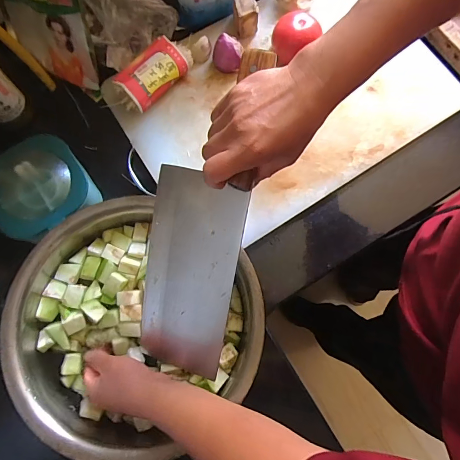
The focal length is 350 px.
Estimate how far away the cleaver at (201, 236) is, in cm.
38.2
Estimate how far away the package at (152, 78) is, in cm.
53.4
